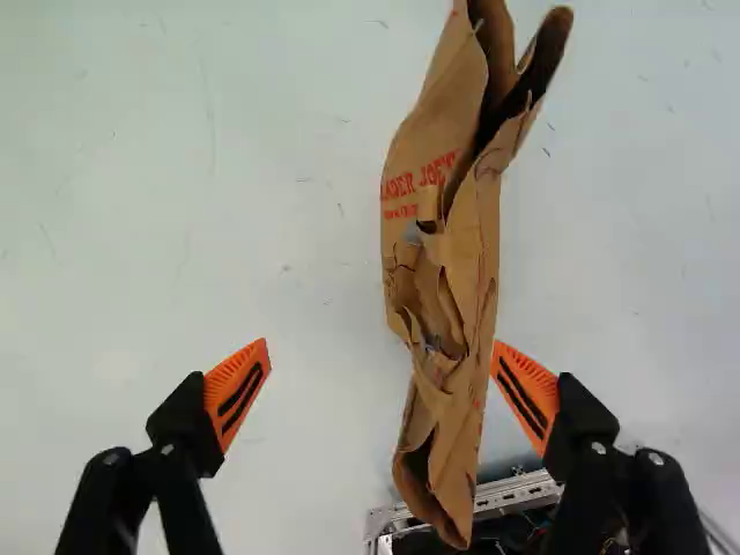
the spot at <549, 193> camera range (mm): 458
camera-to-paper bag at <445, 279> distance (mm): 183
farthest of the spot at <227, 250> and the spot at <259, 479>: spot at <259, 479>
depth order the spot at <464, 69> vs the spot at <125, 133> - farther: spot at <125, 133>
